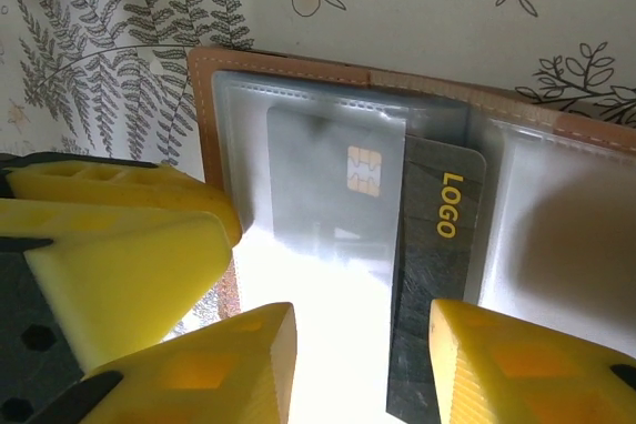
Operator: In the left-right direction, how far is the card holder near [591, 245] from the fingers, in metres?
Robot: 0.046m right
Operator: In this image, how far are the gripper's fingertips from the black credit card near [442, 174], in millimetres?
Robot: around 36mm
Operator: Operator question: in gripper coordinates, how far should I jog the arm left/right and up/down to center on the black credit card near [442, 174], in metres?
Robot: 0.016m right, 0.031m up
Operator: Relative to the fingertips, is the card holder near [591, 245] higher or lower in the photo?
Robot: higher
